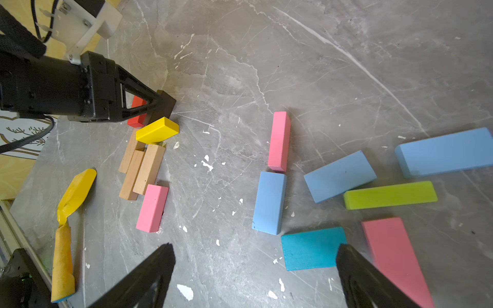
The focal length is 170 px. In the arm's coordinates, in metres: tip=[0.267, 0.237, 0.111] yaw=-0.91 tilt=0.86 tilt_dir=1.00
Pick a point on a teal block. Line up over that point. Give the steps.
Teal block: at (312, 248)
Where the gripper would land: (285, 238)
Error right in the picture ≈ 0.025 m
Error up in the picture ≈ -0.007 m
Picture right, in the arm's axes = (cos(yaw), sin(yaw)) = (cos(-0.91), sin(-0.91)) = (0.614, -0.790)
Picture up, in the arm's axes = (-sin(yaw), cos(yaw)) = (0.790, 0.614)
Move = error right * picture right + error up * picture up = 0.025 * (0.614, -0.790) + (-0.007) * (0.790, 0.614) = (0.010, -0.024) m
Goal = tip + move = (0.267, 0.237) + (0.010, -0.024) = (0.277, 0.213) m
Distance to move = sqrt(0.010^2 + (-0.024)^2) = 0.026 m
Lined up to begin with (within 0.02 m)? 0.026 >= 0.02, so no
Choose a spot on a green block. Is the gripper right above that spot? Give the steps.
Green block: at (389, 194)
Where the gripper would land: (285, 238)
Error right in the picture ≈ 0.090 m
Error up in the picture ≈ 0.035 m
Picture right, in the arm's axes = (cos(yaw), sin(yaw)) = (cos(-0.91), sin(-0.91)) = (0.614, -0.790)
Picture up, in the arm's axes = (-sin(yaw), cos(yaw)) = (0.790, 0.614)
Move = error right * picture right + error up * picture up = 0.090 * (0.614, -0.790) + 0.035 * (0.790, 0.614) = (0.083, -0.050) m
Goal = tip + move = (0.267, 0.237) + (0.083, -0.050) = (0.350, 0.187) m
Distance to move = sqrt(0.083^2 + (-0.050)^2) = 0.097 m
Lined up (within 0.02 m)? 0.097 >= 0.02, so no
